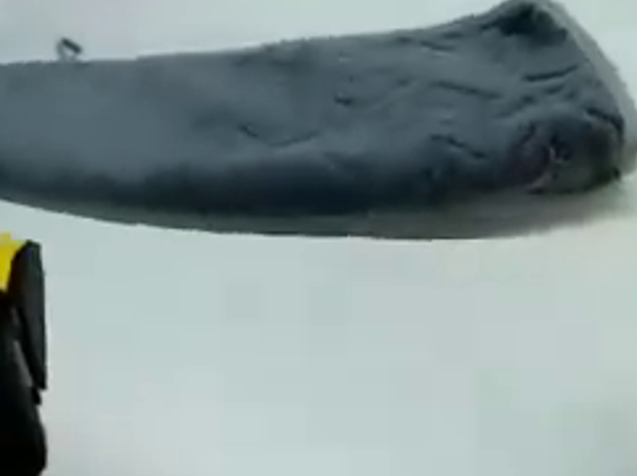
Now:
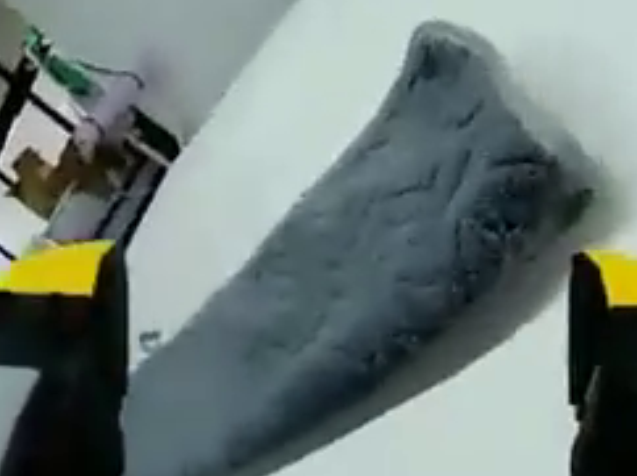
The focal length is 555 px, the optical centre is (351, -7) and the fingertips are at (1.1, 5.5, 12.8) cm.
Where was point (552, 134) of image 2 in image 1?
[629, 121]
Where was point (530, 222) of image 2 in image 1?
[575, 162]
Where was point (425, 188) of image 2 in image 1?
[481, 96]
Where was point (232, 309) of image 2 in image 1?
[198, 77]
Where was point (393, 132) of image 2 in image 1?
[453, 47]
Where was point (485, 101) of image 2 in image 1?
[566, 73]
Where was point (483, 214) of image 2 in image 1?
[555, 133]
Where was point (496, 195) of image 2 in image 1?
[571, 129]
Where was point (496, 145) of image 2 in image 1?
[587, 100]
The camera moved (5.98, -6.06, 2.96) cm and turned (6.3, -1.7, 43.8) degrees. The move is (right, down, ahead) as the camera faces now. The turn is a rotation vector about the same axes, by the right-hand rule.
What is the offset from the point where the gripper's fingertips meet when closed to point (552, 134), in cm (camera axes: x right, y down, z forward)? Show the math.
In image 1: (629, 121)
Lens distortion: too large to triangulate
Depth ≈ 14.5 cm
Right of the camera ≈ 5.7 cm
Down from the camera ≈ 4.0 cm
Offset = (right, down, depth) - fingertips = (5.7, 4.0, 14.5) - (1.1, 5.5, 12.8) = (4.6, -1.5, 1.7) cm
Would closing now pinch that exact spot? no
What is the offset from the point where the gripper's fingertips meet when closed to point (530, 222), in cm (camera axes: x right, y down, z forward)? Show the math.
In image 1: (575, 162)
Lens distortion: too large to triangulate
Depth ≈ 14.1 cm
Right of the camera ≈ 5.0 cm
Down from the camera ≈ 6.4 cm
Offset = (right, down, depth) - fingertips = (5.0, 6.4, 14.1) - (1.1, 5.5, 12.8) = (3.9, 0.9, 1.3) cm
Would closing now pinch that exact spot? maybe
